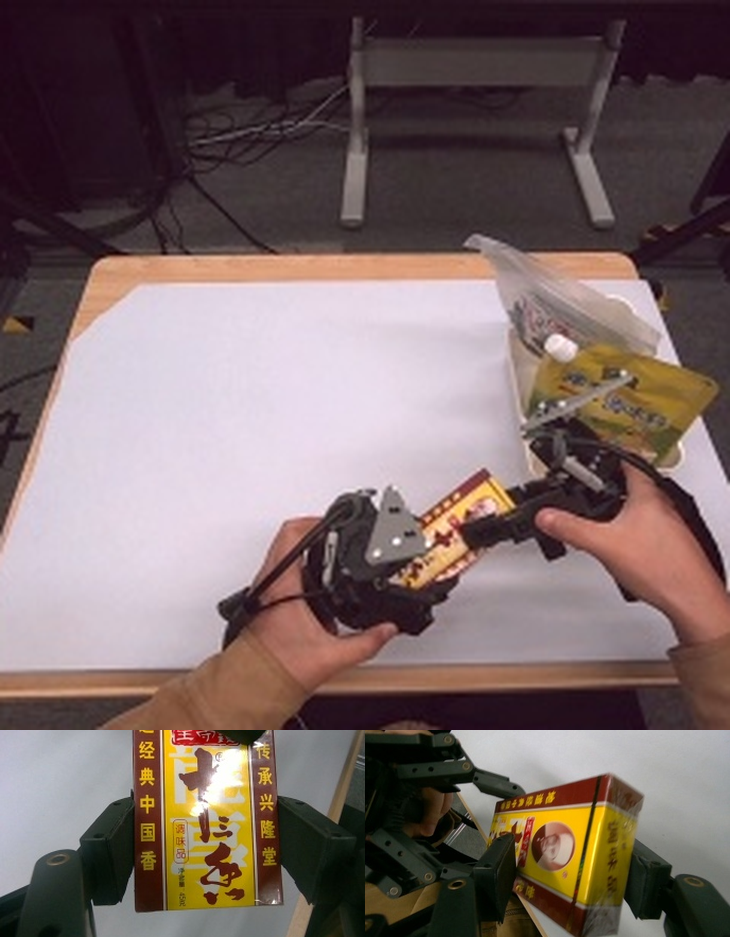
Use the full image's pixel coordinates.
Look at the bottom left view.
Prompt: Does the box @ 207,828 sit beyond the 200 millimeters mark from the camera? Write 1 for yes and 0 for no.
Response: 0

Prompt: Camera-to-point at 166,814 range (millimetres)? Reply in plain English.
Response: Its depth is about 82 millimeters.

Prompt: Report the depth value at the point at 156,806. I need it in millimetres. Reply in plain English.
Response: It's about 82 millimeters away.

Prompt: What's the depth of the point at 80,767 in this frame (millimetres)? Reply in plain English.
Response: Depth: 237 millimeters.

